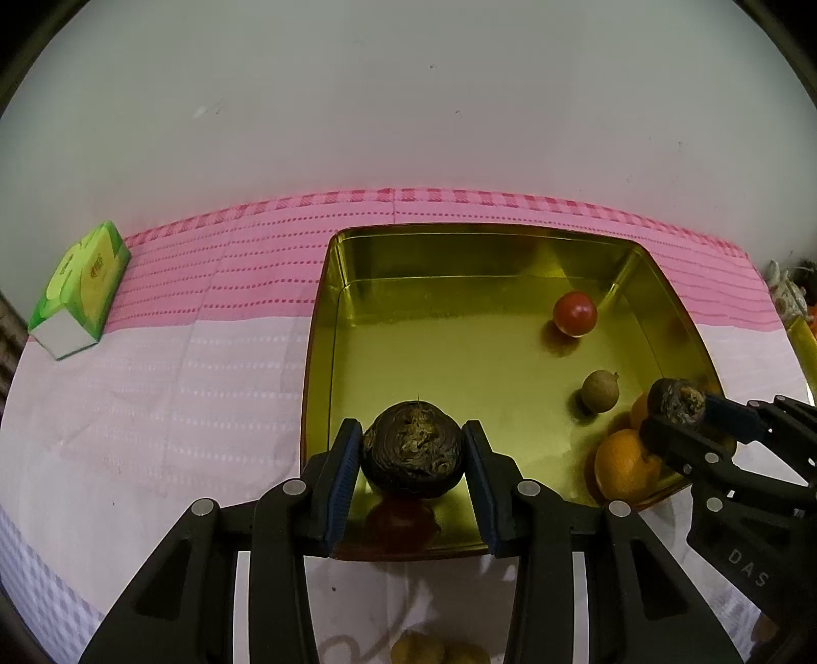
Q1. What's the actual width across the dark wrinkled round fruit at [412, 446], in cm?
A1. I'd say 3.6 cm.

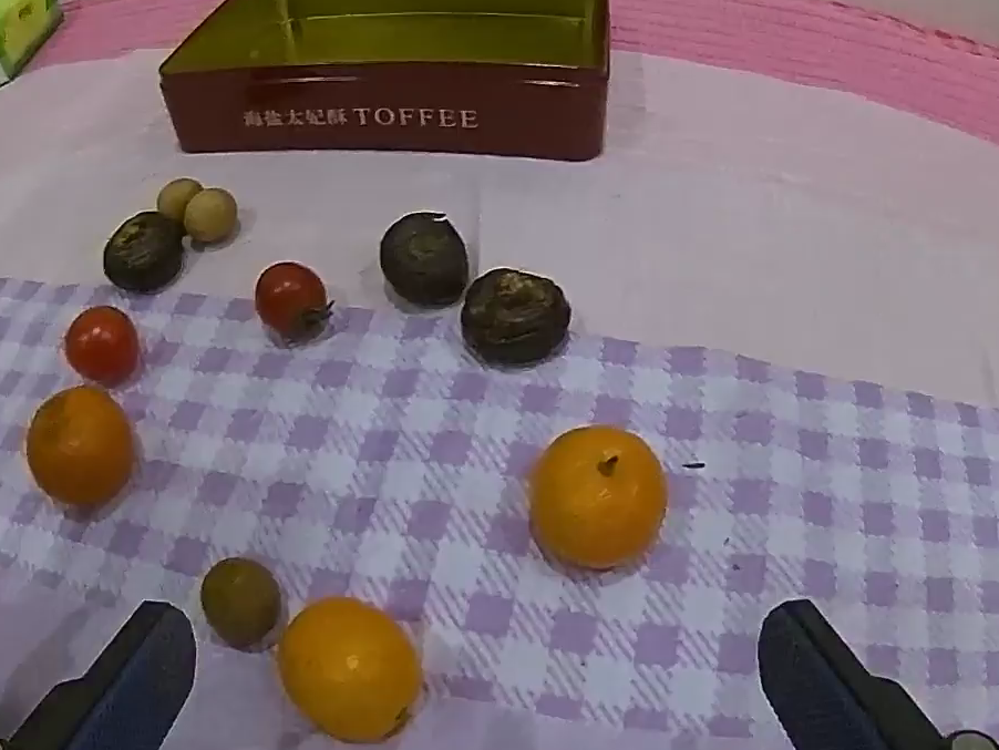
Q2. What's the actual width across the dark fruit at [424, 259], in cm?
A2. I'd say 3.3 cm.

